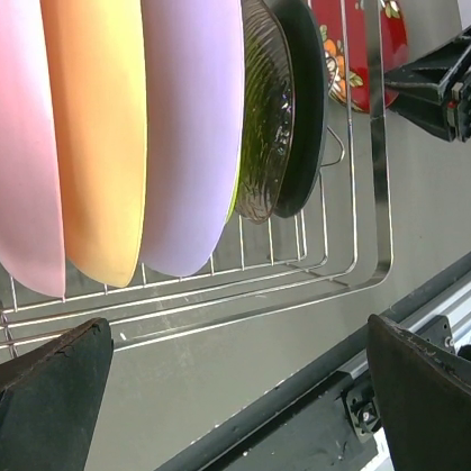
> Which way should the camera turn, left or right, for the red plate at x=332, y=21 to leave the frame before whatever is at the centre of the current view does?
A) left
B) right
A
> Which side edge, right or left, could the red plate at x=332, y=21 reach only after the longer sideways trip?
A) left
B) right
A
